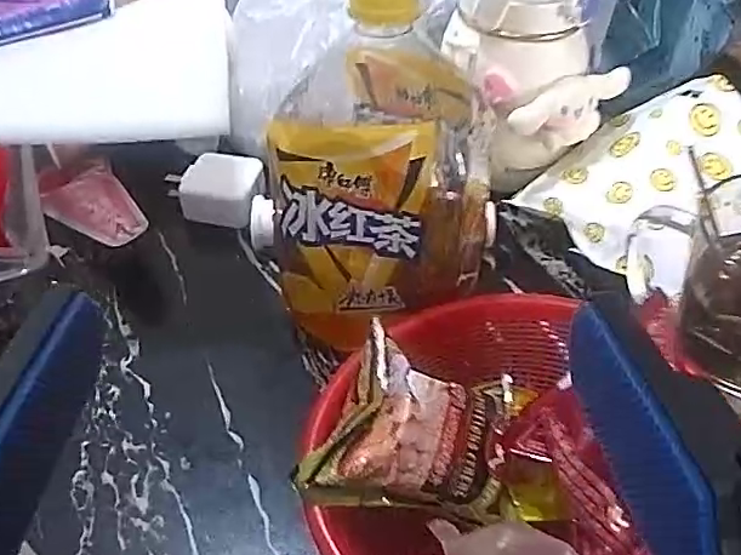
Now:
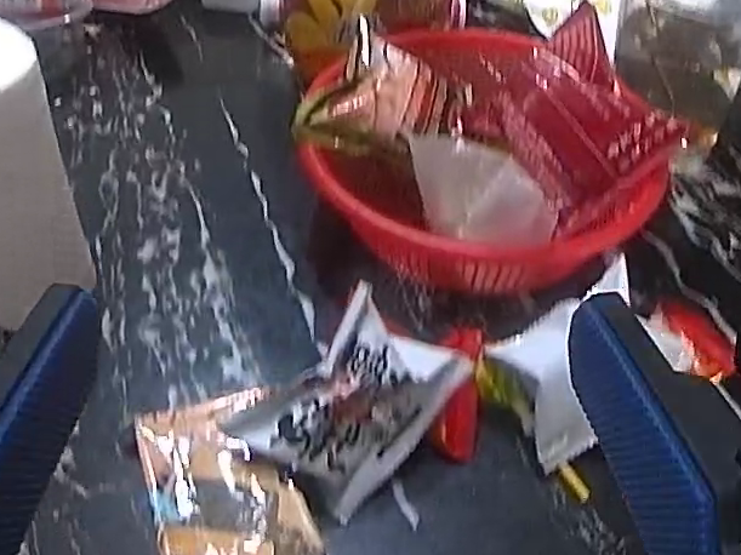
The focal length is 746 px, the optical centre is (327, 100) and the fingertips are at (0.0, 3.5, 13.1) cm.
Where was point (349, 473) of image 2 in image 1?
out of view
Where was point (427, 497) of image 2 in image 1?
out of view
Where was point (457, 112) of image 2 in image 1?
[496, 434]
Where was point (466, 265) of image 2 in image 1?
out of view
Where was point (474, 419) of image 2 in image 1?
out of view
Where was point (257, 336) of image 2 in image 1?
out of view
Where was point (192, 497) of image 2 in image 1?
out of view
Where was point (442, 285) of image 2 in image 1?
out of view
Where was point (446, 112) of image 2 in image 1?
[484, 441]
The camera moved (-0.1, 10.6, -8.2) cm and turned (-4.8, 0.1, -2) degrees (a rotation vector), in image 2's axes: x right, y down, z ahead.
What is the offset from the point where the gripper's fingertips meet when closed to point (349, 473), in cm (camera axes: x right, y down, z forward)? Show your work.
Same point in image 1: out of view, so can't triangulate
Estimated depth ≈ 24.7 cm
Right of the camera ≈ 0.8 cm
Down from the camera ≈ 13.6 cm
From the fingertips = (right, down, depth) − fingertips = (0.8, 13.6, 24.7) − (0.0, 3.5, 13.1) = (0.8, 10.1, 11.6) cm
Between the fingers? no
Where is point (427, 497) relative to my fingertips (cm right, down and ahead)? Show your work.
Same point in image 1: out of view, so can't triangulate
Estimated depth ≈ 25.2 cm
Right of the camera ≈ 3.8 cm
Down from the camera ≈ 15.0 cm
From the fingertips = (right, down, depth) − fingertips = (3.8, 15.0, 25.2) − (0.0, 3.5, 13.1) = (3.8, 11.5, 12.1) cm
Between the fingers? no
